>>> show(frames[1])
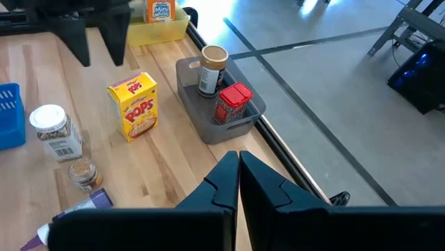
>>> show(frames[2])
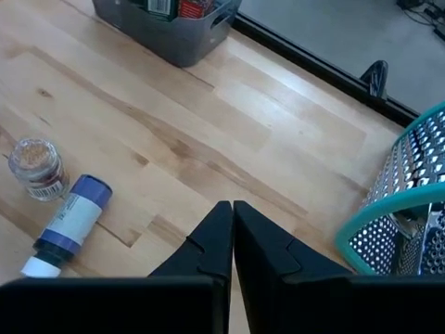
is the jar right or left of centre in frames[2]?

Left.

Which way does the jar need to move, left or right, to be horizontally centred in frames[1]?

Right.

